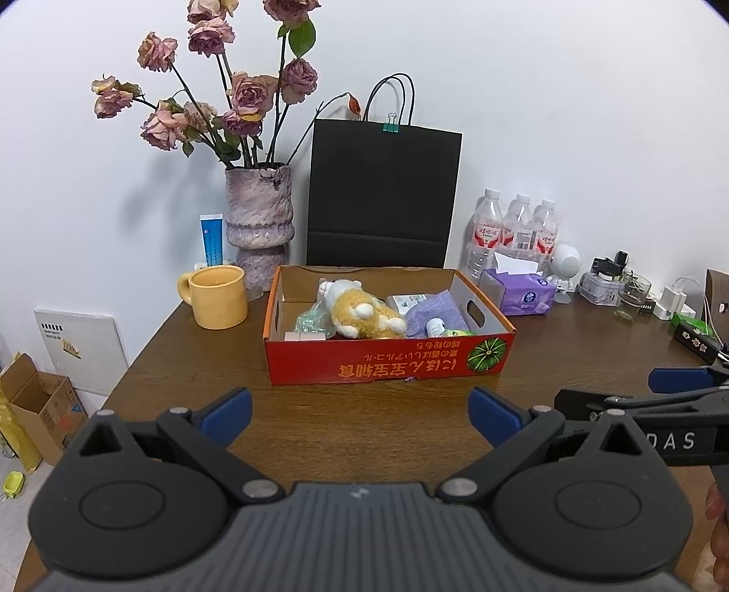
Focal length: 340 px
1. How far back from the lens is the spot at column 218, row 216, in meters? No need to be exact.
Somewhere near 0.61 m.
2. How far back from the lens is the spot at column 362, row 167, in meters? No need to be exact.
Somewhere near 0.55 m.
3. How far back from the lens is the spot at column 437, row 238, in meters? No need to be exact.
Somewhere near 0.60 m.
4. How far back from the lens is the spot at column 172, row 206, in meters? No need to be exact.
Somewhere near 0.68 m.
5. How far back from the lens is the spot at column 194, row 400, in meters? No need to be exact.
Somewhere near 0.38 m.
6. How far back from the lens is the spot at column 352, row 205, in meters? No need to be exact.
Somewhere near 0.57 m.
